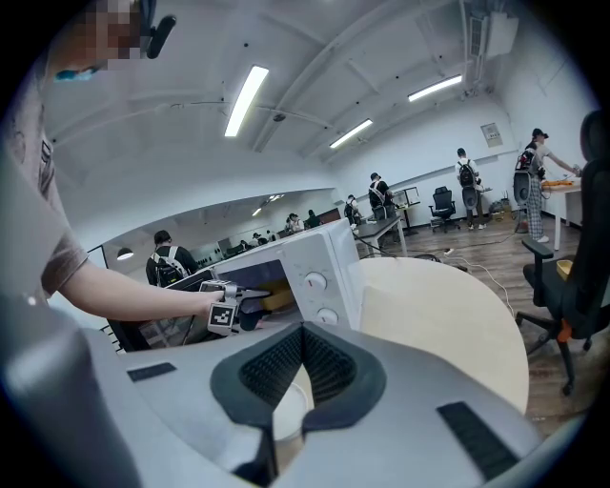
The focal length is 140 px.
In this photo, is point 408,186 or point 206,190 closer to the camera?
point 206,190

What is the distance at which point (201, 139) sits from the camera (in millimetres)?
2103

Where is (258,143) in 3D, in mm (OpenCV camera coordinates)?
(-1114, -2502, 2896)

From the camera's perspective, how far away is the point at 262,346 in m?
0.070

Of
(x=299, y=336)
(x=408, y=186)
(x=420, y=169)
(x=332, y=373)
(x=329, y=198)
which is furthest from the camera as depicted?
(x=329, y=198)

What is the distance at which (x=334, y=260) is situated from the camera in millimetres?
234

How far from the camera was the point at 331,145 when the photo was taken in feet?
10.404

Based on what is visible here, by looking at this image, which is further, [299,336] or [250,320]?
[250,320]

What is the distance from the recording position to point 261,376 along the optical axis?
6.2 centimetres

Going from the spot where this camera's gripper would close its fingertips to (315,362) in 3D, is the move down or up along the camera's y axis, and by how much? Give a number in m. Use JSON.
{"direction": "down", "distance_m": 0.026}

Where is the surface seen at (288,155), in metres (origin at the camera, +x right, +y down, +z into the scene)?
(-0.498, -2.668, 3.714)

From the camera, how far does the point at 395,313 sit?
0.313m

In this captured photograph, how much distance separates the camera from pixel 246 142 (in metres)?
2.801

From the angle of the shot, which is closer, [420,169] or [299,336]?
[299,336]

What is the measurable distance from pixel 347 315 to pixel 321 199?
5398 millimetres

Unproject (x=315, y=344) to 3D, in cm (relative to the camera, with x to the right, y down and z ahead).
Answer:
(0.7, 6.4, 8.5)

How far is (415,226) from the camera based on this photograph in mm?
3594

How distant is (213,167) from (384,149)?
172.78 inches

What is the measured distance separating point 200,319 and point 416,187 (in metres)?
4.784

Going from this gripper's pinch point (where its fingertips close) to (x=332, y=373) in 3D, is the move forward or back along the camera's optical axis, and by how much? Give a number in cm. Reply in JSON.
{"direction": "back", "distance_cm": 3.7}

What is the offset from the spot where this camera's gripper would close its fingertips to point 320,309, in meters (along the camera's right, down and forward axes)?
(0.035, 0.061, 0.152)

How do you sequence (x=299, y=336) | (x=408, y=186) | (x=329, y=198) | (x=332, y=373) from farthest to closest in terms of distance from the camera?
(x=329, y=198) > (x=408, y=186) > (x=299, y=336) > (x=332, y=373)

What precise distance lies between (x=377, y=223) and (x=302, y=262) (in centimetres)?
201.8

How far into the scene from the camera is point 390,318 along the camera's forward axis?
0.991 feet

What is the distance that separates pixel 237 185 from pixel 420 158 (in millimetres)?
4582

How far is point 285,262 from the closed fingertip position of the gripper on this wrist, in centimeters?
19.1

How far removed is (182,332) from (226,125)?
245.5cm
